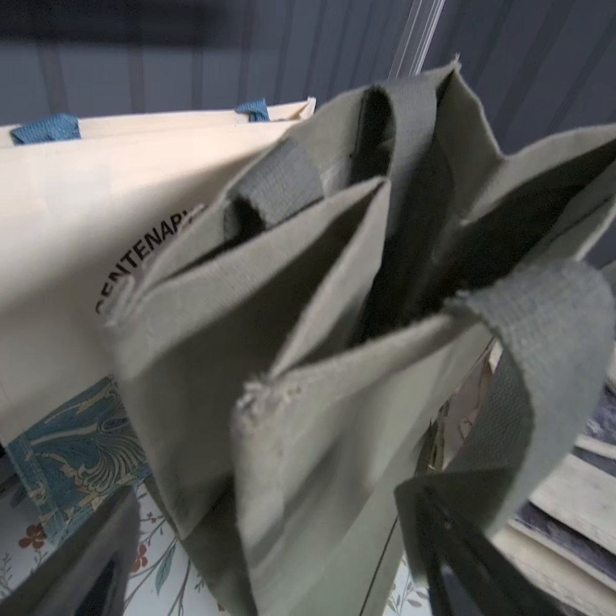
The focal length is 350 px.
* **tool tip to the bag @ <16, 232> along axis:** 10.8 cm.
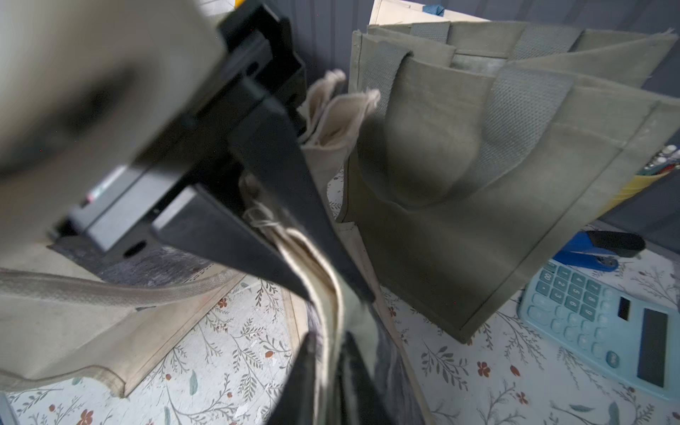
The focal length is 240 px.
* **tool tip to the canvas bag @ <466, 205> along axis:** 14.0 cm.
